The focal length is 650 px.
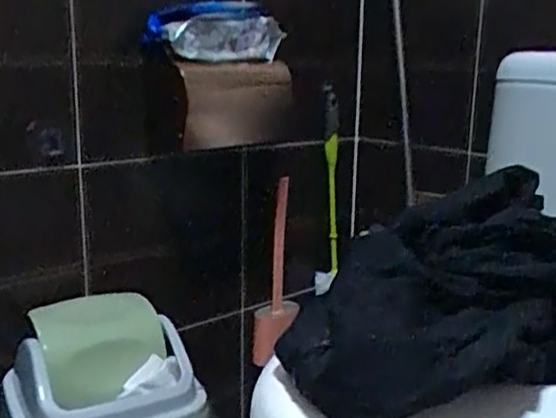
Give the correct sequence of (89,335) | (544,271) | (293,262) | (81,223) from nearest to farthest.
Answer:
1. (544,271)
2. (89,335)
3. (81,223)
4. (293,262)

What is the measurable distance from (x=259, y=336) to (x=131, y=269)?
0.288 metres

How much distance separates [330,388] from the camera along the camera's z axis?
0.571 metres

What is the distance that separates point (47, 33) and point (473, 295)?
2.269 feet

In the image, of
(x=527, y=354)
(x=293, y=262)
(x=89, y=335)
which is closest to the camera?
(x=527, y=354)

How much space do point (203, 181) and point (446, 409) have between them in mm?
697

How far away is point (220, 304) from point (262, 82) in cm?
46.6

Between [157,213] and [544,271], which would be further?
[157,213]

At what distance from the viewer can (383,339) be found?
557 millimetres

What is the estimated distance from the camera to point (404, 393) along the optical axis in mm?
542

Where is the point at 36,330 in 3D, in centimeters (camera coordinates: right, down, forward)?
(-32.7, 16.4, 87.9)

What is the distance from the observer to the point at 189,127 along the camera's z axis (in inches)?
40.98

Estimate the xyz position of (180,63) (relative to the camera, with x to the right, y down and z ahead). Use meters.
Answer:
(-0.145, -0.217, 0.970)

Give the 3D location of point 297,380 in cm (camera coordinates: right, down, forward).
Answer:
(1.8, 15.7, 59.6)

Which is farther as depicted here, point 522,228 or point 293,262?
point 293,262

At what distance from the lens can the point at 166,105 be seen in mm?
1018

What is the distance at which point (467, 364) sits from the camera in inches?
20.02

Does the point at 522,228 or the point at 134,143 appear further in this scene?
the point at 134,143

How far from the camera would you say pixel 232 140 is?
109.4 cm

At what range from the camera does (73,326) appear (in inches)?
36.19

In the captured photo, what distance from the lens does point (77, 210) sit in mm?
1026

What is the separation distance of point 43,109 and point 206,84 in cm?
24.2

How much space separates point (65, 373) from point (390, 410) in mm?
498
